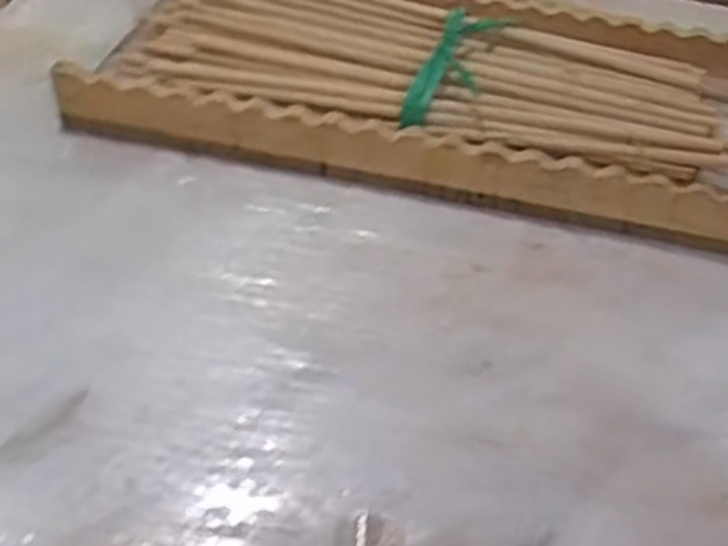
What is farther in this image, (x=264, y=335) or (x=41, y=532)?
(x=264, y=335)

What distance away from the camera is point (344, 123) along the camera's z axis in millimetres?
1006

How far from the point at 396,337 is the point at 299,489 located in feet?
0.585

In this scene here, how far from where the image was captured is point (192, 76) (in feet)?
3.427

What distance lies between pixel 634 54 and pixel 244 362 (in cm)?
59.5

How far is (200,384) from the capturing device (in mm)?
804

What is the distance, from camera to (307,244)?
94.4 centimetres

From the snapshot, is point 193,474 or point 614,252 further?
point 614,252

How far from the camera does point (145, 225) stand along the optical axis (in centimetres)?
95.9

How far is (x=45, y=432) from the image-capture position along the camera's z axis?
0.775 metres

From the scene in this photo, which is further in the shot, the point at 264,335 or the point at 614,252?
the point at 614,252

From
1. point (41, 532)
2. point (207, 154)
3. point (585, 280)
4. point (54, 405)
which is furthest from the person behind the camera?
point (207, 154)

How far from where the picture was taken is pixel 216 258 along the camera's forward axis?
0.921 m

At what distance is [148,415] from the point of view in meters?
0.787

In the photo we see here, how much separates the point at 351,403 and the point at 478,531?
0.153 m

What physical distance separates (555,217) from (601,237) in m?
0.052

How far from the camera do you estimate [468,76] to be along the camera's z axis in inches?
40.25

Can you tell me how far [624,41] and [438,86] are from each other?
0.265 metres

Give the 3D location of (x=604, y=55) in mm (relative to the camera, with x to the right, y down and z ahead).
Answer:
(275, -248, 1077)

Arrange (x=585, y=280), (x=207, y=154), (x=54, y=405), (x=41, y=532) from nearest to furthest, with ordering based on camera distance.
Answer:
(x=41, y=532), (x=54, y=405), (x=585, y=280), (x=207, y=154)

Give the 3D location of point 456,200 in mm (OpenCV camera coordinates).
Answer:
(99, -77, 1005)

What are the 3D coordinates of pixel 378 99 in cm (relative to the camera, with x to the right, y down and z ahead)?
(1.6, -18.5, 101.4)

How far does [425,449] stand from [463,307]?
16.8 centimetres
